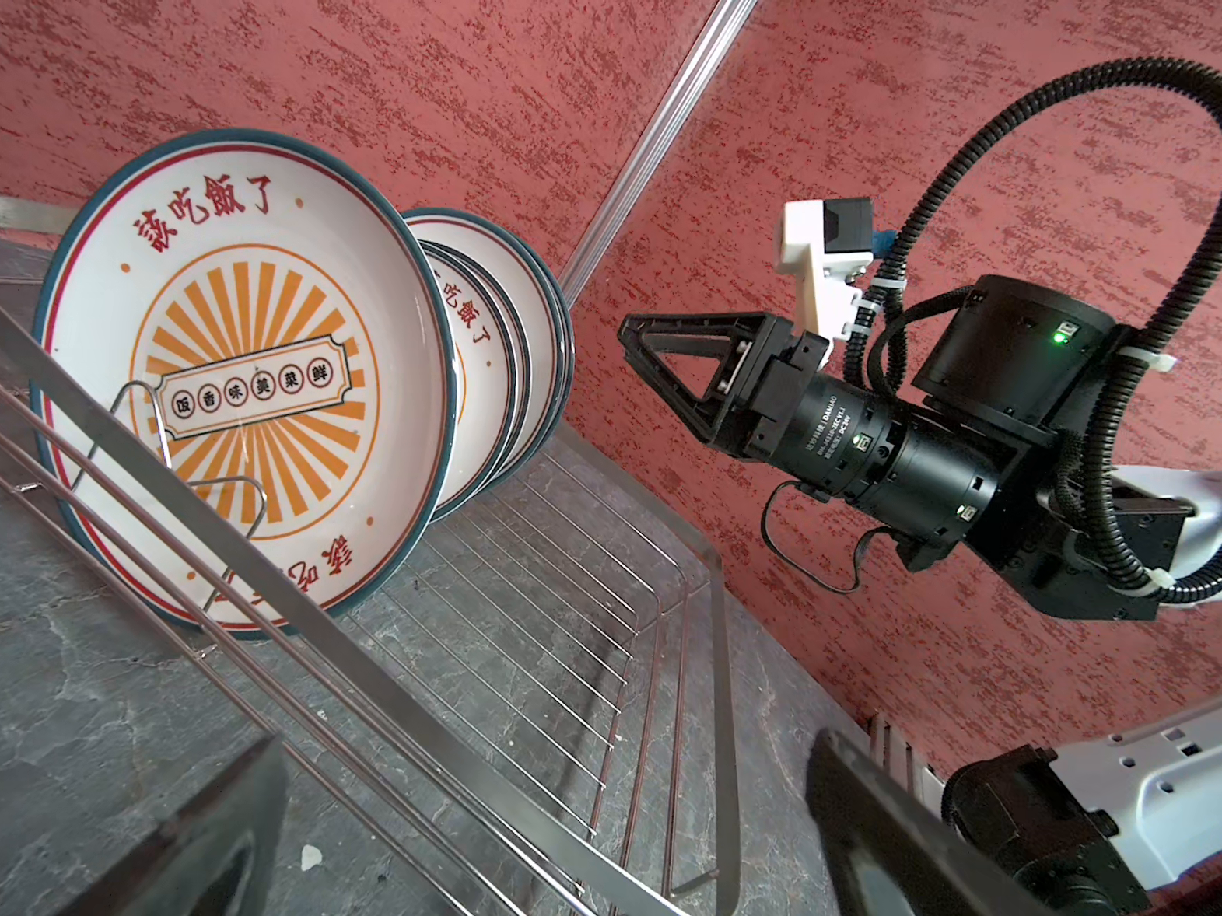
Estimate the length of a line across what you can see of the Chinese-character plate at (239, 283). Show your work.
Real size: about 18.8 cm
Edge pixels: (112, 179), (442, 487)
Apparent size = sqrt((442 - 112)^2 + (487 - 179)^2) = 451 px
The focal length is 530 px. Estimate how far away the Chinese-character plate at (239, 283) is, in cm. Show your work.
Distance = focal length * real size / apparent size = 530 * 18.8 / 451 = 22.1 cm
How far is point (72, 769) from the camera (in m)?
0.194
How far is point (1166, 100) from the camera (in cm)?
53.5
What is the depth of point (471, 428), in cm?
34.4
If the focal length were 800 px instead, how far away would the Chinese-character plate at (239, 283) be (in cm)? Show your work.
Distance = focal length * real size / apparent size = 800 * 18.8 / 451 = 33.3 cm
